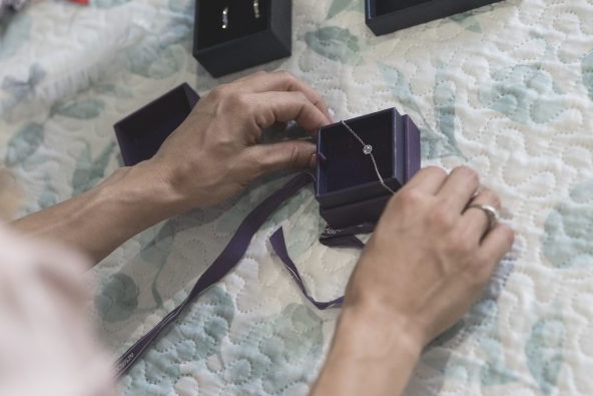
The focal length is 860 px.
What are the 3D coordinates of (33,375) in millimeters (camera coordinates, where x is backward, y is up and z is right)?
(-411, -83, -123)

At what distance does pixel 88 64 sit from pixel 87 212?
25 cm

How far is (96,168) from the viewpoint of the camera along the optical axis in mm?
1007

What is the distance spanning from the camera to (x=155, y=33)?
3.42ft

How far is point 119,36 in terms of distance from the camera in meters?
1.06

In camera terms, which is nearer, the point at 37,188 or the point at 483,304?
the point at 483,304

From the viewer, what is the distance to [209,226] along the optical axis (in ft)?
3.02

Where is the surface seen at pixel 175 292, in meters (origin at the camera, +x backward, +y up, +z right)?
(-0.90, -0.10, -0.13)

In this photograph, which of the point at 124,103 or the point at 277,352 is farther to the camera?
the point at 124,103

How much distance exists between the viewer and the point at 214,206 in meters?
0.92

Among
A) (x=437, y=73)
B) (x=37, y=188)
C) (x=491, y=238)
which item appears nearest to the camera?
(x=491, y=238)

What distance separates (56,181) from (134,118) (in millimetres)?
130

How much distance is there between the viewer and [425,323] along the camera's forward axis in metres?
0.71

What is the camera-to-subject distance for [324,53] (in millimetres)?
937

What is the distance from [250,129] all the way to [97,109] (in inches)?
10.4

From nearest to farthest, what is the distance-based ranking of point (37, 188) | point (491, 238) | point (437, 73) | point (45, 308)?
point (45, 308) → point (491, 238) → point (437, 73) → point (37, 188)

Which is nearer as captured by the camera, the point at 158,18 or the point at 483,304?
the point at 483,304

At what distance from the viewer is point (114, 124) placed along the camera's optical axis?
38.6 inches

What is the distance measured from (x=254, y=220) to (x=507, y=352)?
0.96ft

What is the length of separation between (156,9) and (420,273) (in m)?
0.52

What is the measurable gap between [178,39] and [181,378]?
406 millimetres

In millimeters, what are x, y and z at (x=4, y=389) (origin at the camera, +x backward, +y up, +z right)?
(-402, -88, -134)

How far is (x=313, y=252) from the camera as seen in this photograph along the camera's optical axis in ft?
2.79
